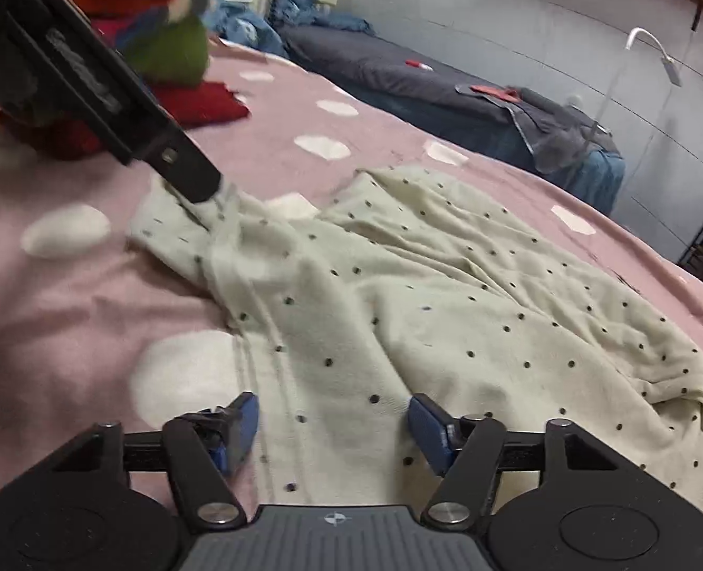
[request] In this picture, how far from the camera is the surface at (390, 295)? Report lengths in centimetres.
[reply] Approx. 19.3 cm
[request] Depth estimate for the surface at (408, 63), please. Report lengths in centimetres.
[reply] Approx. 130.8 cm
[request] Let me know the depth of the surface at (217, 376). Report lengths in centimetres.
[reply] Approx. 16.6 cm
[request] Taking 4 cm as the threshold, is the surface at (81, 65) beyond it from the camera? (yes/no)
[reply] Yes
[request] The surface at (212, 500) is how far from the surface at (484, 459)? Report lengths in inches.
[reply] Approx. 2.1 in
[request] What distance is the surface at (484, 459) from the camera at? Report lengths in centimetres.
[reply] Approx. 7.3 cm
